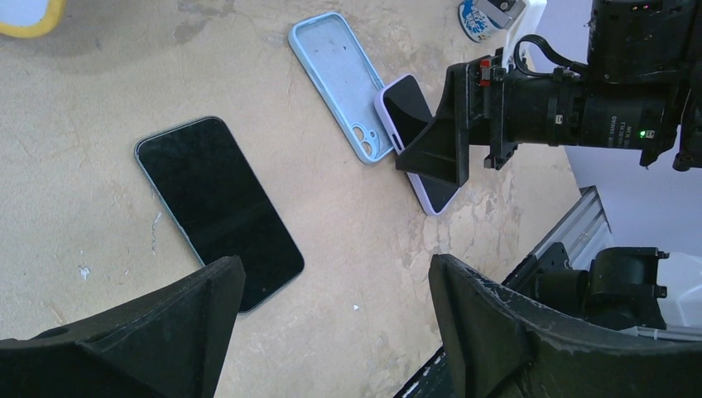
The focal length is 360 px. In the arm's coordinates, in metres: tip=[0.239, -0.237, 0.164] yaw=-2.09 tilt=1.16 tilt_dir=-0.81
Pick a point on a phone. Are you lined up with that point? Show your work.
Phone: pixel (191, 159)
Spot straight below the gripper: (233, 274)
Gap right in the image ≈ -0.040 m
Gap up in the image ≈ 0.082 m
Image right, in the arm's axes = (cos(yaw), sin(yaw)) = (cos(-2.09), sin(-2.09)) = (-0.496, -0.868)
Image up, in the arm's axes = (-sin(yaw), cos(yaw)) = (0.868, -0.496)
Move = gap right × image right + gap up × image up = -0.040 × (-0.496, -0.868) + 0.082 × (0.868, -0.496) = (0.091, -0.006) m
Goal = tip + move = (0.239, -0.237) + (0.091, -0.006) = (0.330, -0.243) m
Distance to move = √(0.091² + (-0.006)²) = 0.091 m
Lined up (within 0.02 m)? 0.091 ≥ 0.02, so no
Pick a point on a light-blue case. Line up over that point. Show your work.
Light-blue case: pixel (325, 45)
Spot straight below the gripper: (233, 274)
Gap right in the image ≈ 0.069 m
Gap up in the image ≈ 0.228 m
Image right, in the arm's axes = (cos(yaw), sin(yaw)) = (cos(-2.09), sin(-2.09)) = (-0.496, -0.868)
Image up, in the arm's axes = (-sin(yaw), cos(yaw)) = (0.868, -0.496)
Move = gap right × image right + gap up × image up = 0.069 × (-0.496, -0.868) + 0.228 × (0.868, -0.496) = (0.164, -0.173) m
Goal = tip + move = (0.239, -0.237) + (0.164, -0.173) = (0.403, -0.410) m
Distance to move = √(0.164² + (-0.173)²) = 0.238 m
Already lined up (within 0.02 m)? 0.238 ≥ 0.02, so no
